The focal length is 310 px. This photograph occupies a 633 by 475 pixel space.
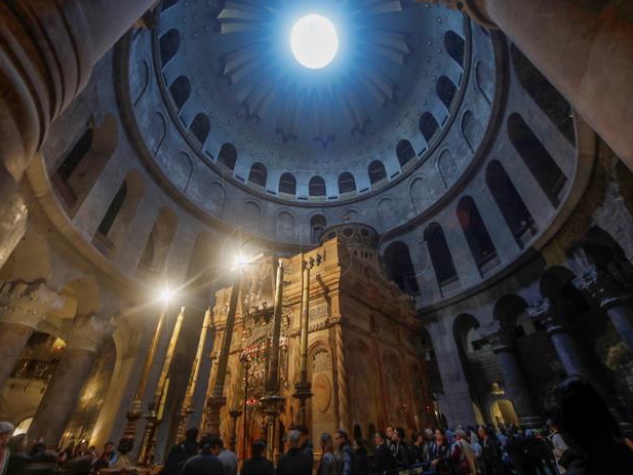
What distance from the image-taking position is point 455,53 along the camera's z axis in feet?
55.7

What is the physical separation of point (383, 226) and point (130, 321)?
14.1 meters

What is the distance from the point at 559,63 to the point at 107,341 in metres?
17.5

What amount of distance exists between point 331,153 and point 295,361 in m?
19.4

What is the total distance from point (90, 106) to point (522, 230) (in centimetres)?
1671

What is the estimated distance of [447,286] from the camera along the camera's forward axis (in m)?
15.2

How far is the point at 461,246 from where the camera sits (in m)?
15.0

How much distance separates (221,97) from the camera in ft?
67.7

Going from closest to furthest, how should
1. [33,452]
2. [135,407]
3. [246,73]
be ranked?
[135,407], [33,452], [246,73]

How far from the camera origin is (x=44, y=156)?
8358 millimetres

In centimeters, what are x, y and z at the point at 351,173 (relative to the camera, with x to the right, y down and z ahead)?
(272, -477, 2319)

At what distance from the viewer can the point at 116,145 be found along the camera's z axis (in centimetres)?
1231

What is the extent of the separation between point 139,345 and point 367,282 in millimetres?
9615

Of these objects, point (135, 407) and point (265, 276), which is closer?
point (135, 407)

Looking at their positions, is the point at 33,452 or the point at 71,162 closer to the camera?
the point at 33,452

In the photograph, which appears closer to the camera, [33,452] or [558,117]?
[33,452]

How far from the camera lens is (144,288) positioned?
12.9 m

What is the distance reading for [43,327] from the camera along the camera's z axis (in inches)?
495

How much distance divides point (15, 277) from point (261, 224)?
11.9 meters

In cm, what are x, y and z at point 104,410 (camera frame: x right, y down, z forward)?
(-797, 657, 1203)

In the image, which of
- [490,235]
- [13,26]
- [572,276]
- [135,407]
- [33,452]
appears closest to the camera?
[13,26]

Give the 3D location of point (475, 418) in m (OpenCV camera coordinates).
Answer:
(7.02, 7.93, 12.99)

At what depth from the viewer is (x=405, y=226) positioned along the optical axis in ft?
59.0
